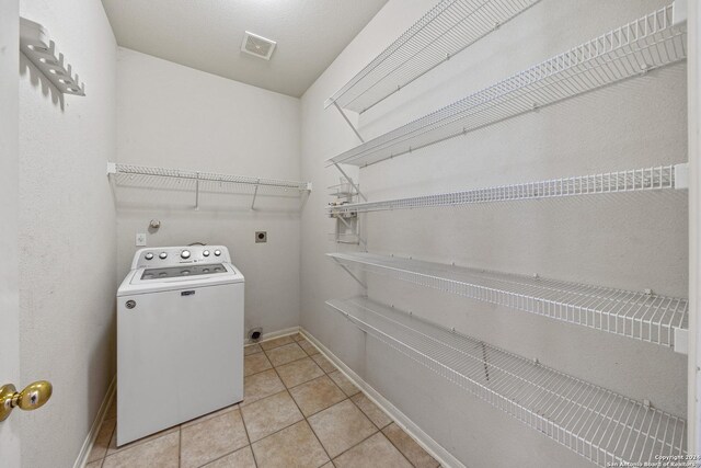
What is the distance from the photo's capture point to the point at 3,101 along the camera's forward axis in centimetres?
49

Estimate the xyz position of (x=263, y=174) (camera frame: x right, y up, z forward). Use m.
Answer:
(-0.90, 0.61, 2.69)

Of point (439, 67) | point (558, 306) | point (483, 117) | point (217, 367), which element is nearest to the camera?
point (558, 306)

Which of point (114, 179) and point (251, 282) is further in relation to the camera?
point (251, 282)

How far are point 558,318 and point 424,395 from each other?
0.99 metres

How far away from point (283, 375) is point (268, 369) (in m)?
0.16

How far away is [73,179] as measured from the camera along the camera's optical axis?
49.2 inches

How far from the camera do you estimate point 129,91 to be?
6.90 ft

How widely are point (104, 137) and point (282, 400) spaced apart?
2.13m

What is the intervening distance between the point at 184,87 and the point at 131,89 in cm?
38

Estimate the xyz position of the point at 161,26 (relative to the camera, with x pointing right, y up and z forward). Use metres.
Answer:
(-1.35, 1.48, 1.87)

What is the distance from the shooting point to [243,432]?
157cm

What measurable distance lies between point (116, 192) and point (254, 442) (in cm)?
208

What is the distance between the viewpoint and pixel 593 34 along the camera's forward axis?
846 mm

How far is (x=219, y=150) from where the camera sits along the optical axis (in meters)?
2.47

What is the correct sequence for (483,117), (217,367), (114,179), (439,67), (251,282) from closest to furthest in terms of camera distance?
1. (483,117)
2. (439,67)
3. (217,367)
4. (114,179)
5. (251,282)

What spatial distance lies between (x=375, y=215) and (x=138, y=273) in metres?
1.68

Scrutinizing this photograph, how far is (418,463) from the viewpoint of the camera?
1.35 metres

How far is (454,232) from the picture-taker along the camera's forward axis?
1294 mm

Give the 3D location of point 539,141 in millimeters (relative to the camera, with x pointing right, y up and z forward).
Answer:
(714, 348, 983)

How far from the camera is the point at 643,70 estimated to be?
753mm

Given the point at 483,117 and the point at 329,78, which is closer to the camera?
the point at 483,117
